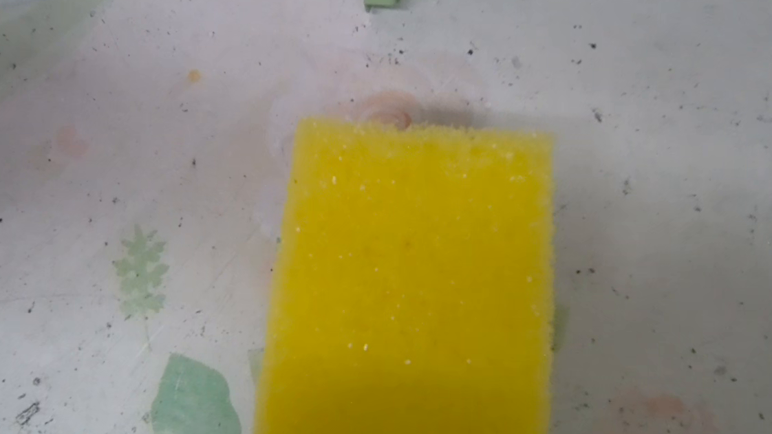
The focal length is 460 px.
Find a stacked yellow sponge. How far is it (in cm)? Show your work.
Pixel: (413, 349)
Edge pixels: (260, 380), (548, 402)
Size in the image = √((548 - 260)² + (402 - 380)²) = 289 px
Actual size ≈ 6.7 cm
Depth = focal length · actual size / size in the image = 460 · 6.7 / 289 = 10.7 cm
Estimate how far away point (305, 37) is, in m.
0.204
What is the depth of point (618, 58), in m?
0.194
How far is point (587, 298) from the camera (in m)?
0.173
